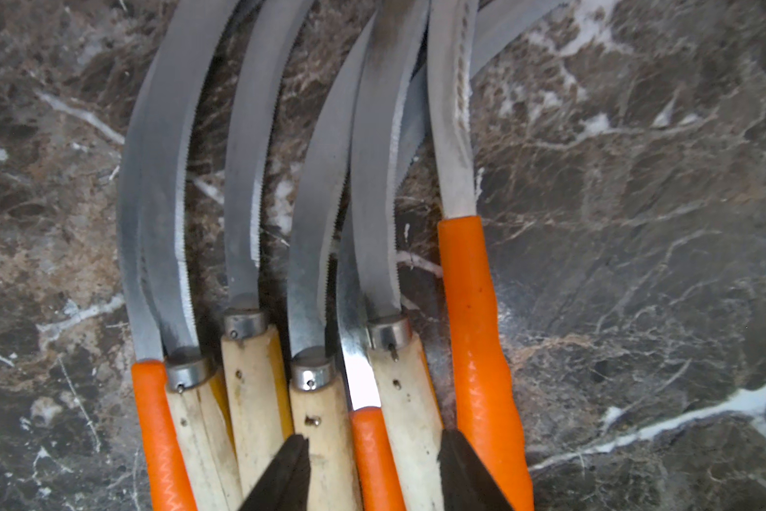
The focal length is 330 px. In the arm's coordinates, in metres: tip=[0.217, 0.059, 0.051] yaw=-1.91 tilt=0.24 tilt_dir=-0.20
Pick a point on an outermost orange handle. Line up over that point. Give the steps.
Outermost orange handle: at (488, 414)
Spot straight below the gripper: (379, 397)
Error right in the image: about 0.041 m
Error up in the image: about -0.008 m
Image right, in the arm's axes = (cos(yaw), sin(yaw)) = (cos(-1.91), sin(-1.91)) = (-0.333, -0.943)
Image up, in the arm's axes = (-sin(yaw), cos(yaw)) = (0.943, -0.333)
Move = error right * image right + error up * image up = 0.041 * (-0.333, -0.943) + (-0.008) * (0.943, -0.333) = (-0.021, -0.036) m
Target = tip + move = (0.217, 0.059) + (-0.021, -0.036) = (0.196, 0.023) m
Length of the move = sqrt((-0.021)^2 + (-0.036)^2) = 0.042 m
Lined up before the move (within 0.02 m)? 0.042 >= 0.02, so no
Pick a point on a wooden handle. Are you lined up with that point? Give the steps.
Wooden handle: at (407, 394)
Spot straight below the gripper: (379, 397)
Error right in the image: about 0.010 m
Error up in the image: about 0.002 m
Image right, in the arm's axes = (cos(yaw), sin(yaw)) = (cos(-1.91), sin(-1.91)) = (-0.333, -0.943)
Image up, in the arm's axes = (-sin(yaw), cos(yaw)) = (0.943, -0.333)
Move = error right * image right + error up * image up = 0.010 * (-0.333, -0.943) + 0.002 * (0.943, -0.333) = (-0.001, -0.010) m
Target = tip + move = (0.217, 0.059) + (-0.001, -0.010) = (0.216, 0.049) m
Length of the move = sqrt((-0.001)^2 + (-0.010)^2) = 0.010 m
Lined up (within 0.02 m)? 0.010 < 0.02, so yes
